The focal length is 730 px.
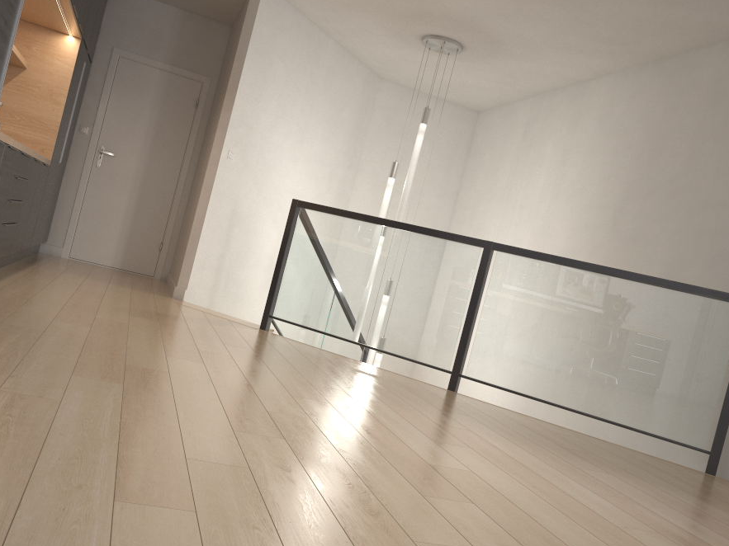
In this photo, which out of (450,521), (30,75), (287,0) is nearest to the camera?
(450,521)

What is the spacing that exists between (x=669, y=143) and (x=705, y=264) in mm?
1045

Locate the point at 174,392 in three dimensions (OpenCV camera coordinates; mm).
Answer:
(-712, 447, 2741)

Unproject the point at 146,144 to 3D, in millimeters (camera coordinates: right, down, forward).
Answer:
(-2192, -1291, 7375)

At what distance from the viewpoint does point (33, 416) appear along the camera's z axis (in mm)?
2023

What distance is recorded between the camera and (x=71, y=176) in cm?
719

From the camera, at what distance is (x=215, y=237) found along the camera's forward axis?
6214 mm

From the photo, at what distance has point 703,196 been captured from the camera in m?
4.72

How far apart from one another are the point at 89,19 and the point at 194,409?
479 centimetres

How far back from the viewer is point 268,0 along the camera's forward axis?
241 inches

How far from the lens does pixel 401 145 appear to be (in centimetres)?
817

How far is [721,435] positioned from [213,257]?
4076 mm

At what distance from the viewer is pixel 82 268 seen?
21.7 feet

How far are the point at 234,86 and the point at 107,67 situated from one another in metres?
1.92

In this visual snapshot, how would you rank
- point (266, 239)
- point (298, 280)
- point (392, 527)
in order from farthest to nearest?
point (266, 239) > point (298, 280) > point (392, 527)

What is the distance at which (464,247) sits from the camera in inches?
190

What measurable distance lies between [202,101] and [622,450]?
537 cm

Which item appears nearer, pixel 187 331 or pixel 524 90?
pixel 187 331

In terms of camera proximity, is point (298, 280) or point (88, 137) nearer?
point (298, 280)

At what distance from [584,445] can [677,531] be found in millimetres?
1334

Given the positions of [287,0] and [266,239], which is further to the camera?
[266,239]

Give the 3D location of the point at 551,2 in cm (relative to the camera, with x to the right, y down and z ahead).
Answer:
(128, -184, 500)

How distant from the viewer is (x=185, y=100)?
7.45 m
